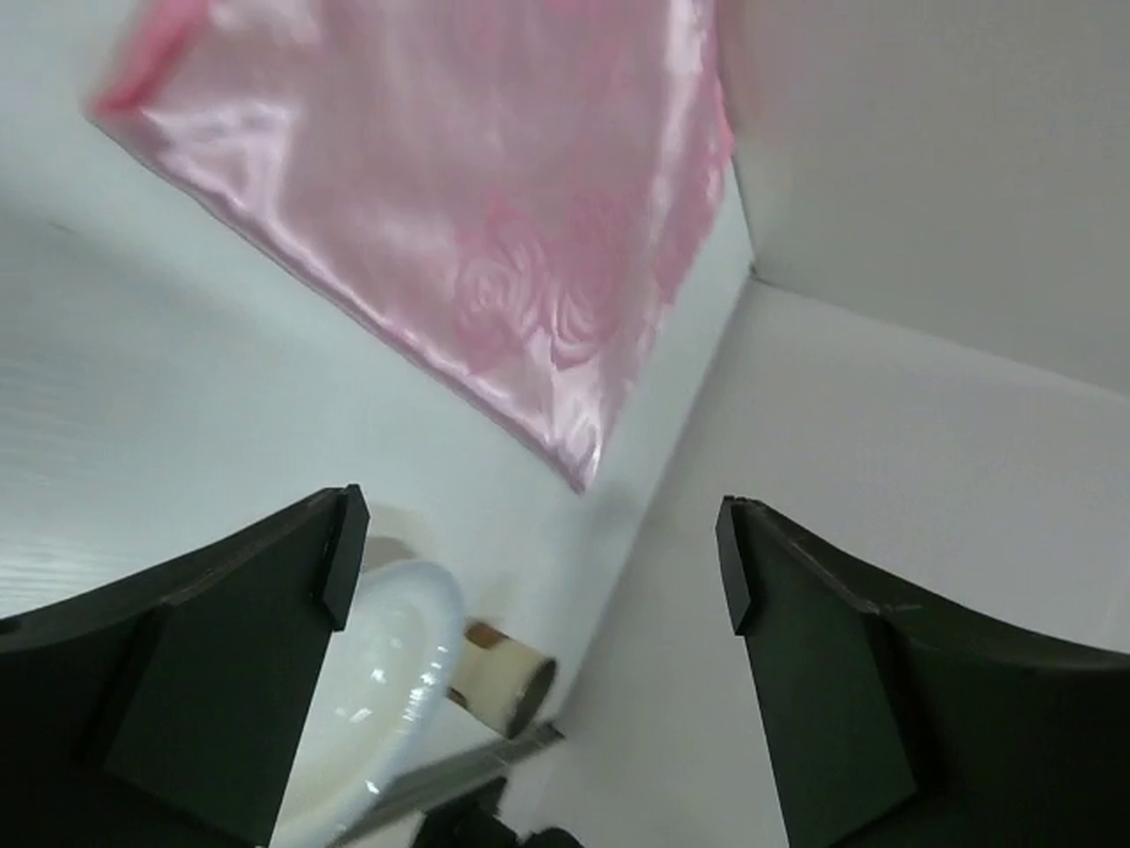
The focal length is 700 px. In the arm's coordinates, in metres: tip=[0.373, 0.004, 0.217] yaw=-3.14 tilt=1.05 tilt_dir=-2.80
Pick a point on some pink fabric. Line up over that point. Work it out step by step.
Pink fabric: pixel (488, 175)
Spot straight below the gripper: (59, 308)
Gap right in the picture ≈ 0.238 m
Gap up in the picture ≈ -0.005 m (measured parallel to the ground, though from here the point appears above the landing spot)
Picture right, in the arm's axes = (cos(yaw), sin(yaw)) = (cos(-3.14), sin(-3.14)) = (-1.000, -0.002)
Picture up, in the arm's axes = (-sin(yaw), cos(yaw)) = (0.002, -1.000)
Move = gap right × picture right + gap up × picture up = 0.238 × (-1.000, -0.002) + (-0.005) × (0.002, -1.000) = (-0.238, 0.005) m
New position = tip + move = (0.373, 0.004) + (-0.238, 0.005) = (0.135, 0.009) m
Distance to move = √((-0.238)² + 0.005²) = 0.238 m
Lined up before moving (within 0.02 m)? 0.238 ≥ 0.02, so no
